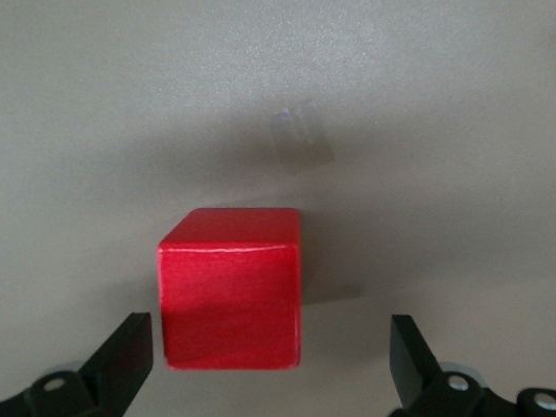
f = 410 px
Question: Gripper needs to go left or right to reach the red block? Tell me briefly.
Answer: To line up with the red block, the gripper must shift left.

